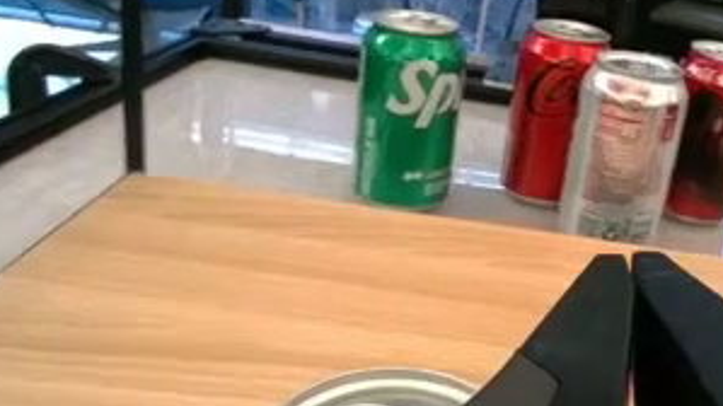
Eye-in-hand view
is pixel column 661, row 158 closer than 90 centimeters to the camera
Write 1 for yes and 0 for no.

1

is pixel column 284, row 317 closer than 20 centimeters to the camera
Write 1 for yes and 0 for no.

0

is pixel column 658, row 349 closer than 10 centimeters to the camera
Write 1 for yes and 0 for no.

1

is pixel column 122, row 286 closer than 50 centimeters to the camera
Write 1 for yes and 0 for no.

1

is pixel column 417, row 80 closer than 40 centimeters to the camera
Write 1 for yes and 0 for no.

0

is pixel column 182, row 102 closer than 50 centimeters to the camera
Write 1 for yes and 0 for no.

0

